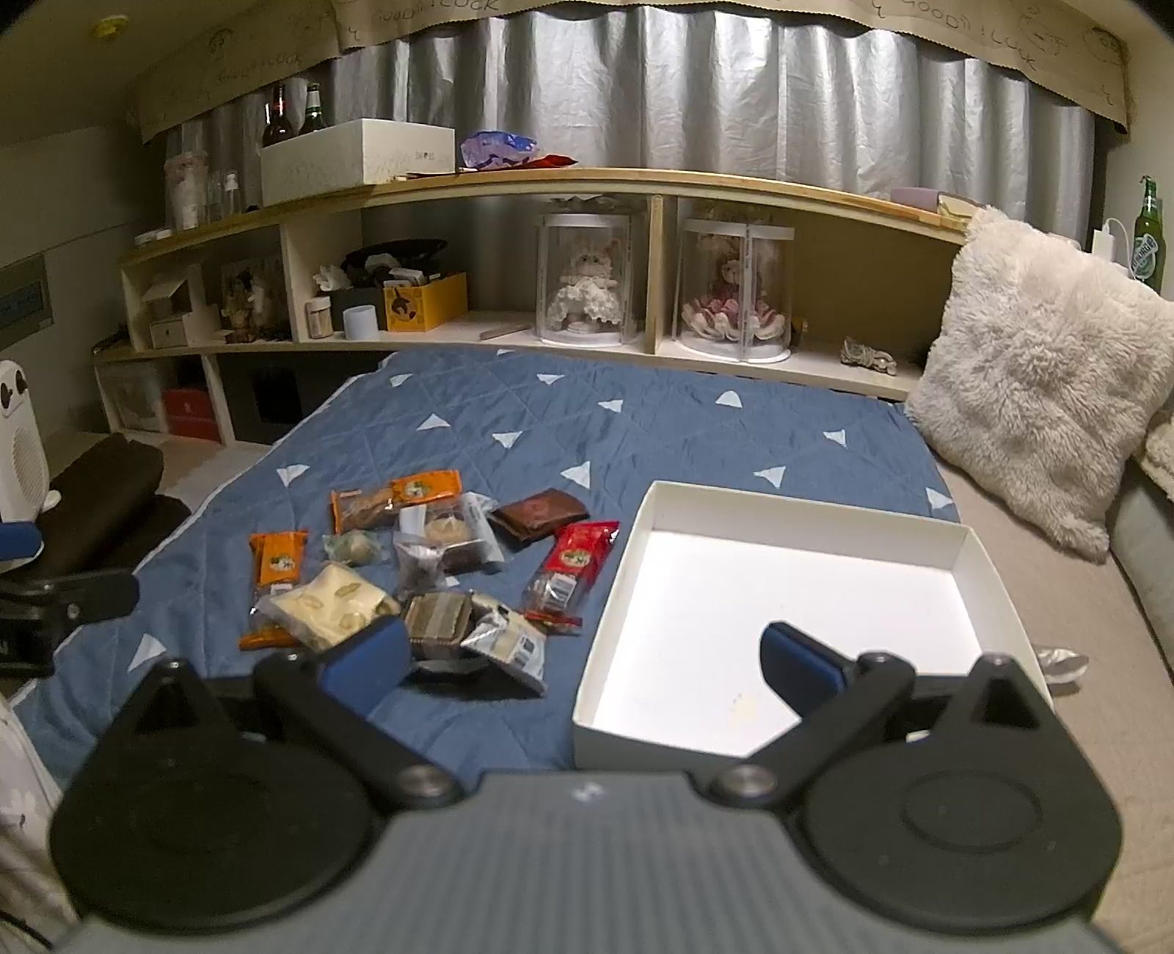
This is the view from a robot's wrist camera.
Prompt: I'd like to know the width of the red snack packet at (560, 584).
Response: 0.042 meters

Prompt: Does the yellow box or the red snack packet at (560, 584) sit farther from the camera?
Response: the yellow box

